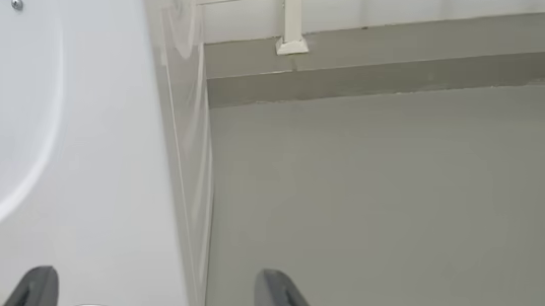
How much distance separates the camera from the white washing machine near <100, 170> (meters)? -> 0.405 meters
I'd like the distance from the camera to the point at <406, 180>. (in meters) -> 0.907 meters
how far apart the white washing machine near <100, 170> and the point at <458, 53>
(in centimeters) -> 94.4 centimeters
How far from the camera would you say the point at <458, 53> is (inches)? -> 46.2 inches
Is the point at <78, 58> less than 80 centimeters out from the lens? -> yes
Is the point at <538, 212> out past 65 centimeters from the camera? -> yes
